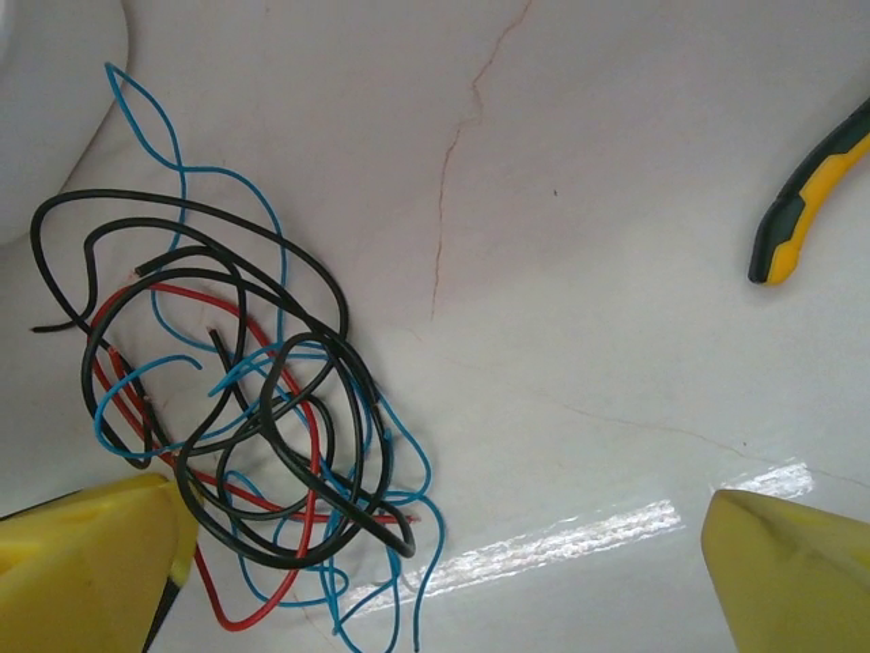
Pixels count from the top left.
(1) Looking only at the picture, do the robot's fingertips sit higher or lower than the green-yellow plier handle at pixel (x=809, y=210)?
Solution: Lower
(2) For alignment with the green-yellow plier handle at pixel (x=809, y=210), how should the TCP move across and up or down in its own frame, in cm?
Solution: Right by 11.0 cm and up by 3.2 cm
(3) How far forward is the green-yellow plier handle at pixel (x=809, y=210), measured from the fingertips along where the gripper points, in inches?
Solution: ~3.5 in
